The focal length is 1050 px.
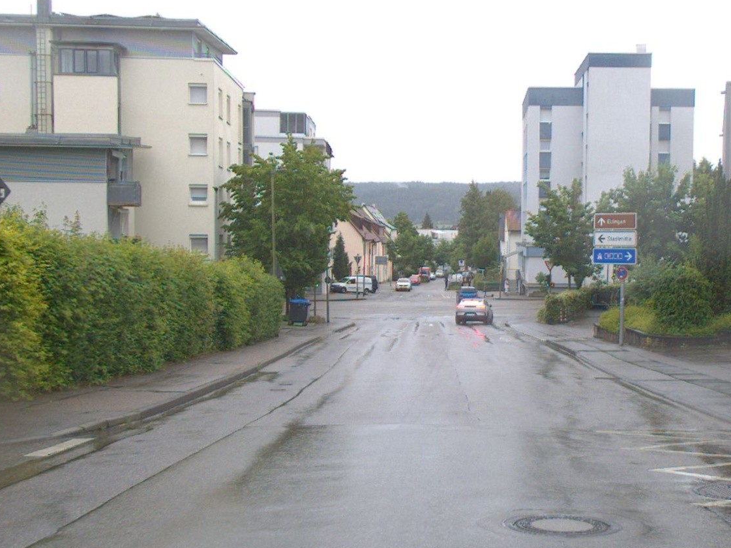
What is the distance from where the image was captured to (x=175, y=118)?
60774 mm

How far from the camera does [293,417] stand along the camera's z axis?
573 inches

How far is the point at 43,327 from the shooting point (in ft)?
54.2

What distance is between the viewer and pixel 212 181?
60.8 m

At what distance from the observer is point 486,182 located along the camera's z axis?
34.4m

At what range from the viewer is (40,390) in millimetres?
16934

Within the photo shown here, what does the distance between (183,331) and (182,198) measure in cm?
3703

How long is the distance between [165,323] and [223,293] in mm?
7381

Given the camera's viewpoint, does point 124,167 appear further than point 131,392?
Yes

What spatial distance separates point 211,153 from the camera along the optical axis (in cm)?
6080

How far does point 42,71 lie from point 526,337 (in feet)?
122

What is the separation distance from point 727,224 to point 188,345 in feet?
56.0

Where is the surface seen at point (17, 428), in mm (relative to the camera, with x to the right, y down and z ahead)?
(-4226, 1808, 13292)

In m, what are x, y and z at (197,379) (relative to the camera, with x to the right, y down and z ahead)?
(-3.16, 1.91, 20.29)

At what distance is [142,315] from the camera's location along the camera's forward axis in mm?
21204

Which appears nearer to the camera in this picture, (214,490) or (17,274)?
(214,490)

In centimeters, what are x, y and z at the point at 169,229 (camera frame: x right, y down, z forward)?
(-1103, -238, 6097)

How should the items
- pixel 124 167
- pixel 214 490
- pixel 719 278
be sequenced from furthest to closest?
pixel 124 167 → pixel 719 278 → pixel 214 490

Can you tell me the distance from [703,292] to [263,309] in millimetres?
14069

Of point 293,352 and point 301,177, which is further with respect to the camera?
point 301,177

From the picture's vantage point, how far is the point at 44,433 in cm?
1281

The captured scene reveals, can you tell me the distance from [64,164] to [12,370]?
39.6 meters

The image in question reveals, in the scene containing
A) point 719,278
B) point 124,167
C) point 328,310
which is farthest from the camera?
point 328,310
